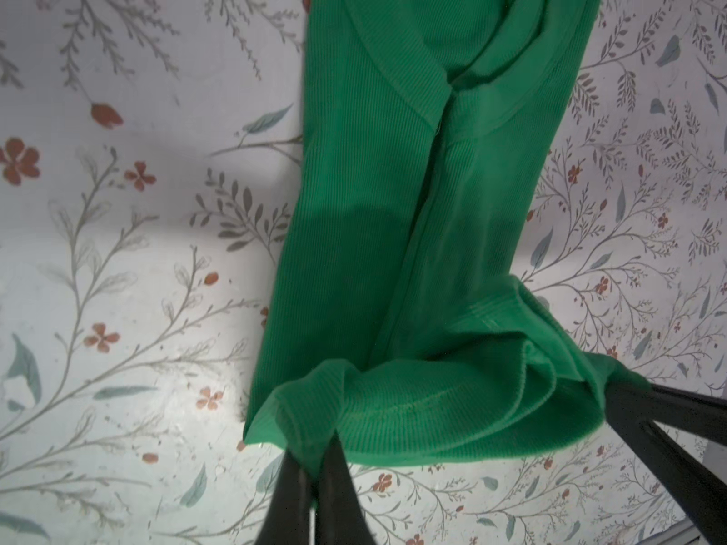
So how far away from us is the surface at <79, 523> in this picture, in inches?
5.5

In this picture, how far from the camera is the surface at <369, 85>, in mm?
166

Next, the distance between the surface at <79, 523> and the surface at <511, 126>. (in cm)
32.8

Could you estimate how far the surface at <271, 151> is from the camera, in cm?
15.0

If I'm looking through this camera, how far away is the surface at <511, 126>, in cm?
21.2

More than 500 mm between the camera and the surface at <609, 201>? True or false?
false

